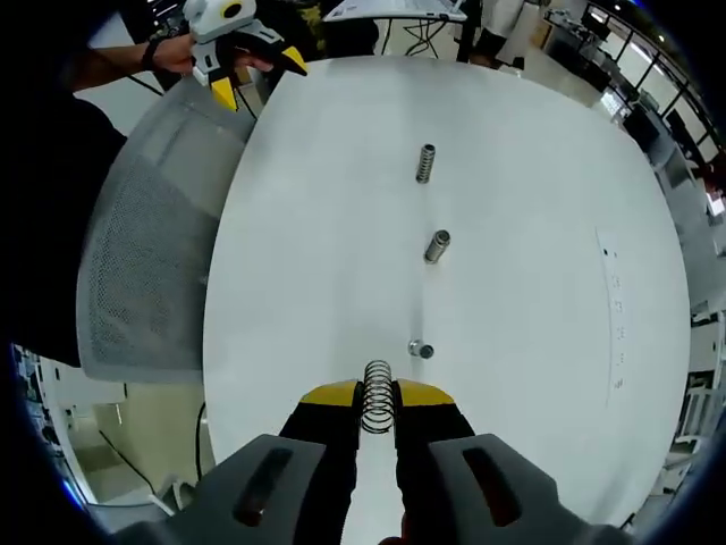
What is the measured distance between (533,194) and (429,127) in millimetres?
183

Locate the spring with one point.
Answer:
[377, 396]

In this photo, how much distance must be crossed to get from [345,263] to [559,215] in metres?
0.312

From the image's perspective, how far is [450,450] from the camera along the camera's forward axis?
0.053 metres

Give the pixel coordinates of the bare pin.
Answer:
(420, 349)

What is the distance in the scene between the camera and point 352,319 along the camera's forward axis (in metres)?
0.241

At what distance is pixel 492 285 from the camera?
9.63 inches

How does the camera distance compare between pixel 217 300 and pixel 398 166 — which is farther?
pixel 398 166

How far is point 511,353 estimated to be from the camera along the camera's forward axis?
0.740 ft

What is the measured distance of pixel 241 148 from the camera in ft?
1.083

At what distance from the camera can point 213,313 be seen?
0.808 ft

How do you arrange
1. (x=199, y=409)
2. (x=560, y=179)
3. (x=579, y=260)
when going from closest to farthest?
(x=199, y=409), (x=579, y=260), (x=560, y=179)

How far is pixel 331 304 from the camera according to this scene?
245 mm

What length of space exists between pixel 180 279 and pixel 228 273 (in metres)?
0.089

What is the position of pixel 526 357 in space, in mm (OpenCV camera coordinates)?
(175, 91, 223)

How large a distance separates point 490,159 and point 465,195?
8.9 cm

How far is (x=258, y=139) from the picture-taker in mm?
314

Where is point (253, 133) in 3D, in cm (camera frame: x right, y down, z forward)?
(-20.5, -24.7, 32.0)

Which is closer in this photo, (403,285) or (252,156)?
(403,285)
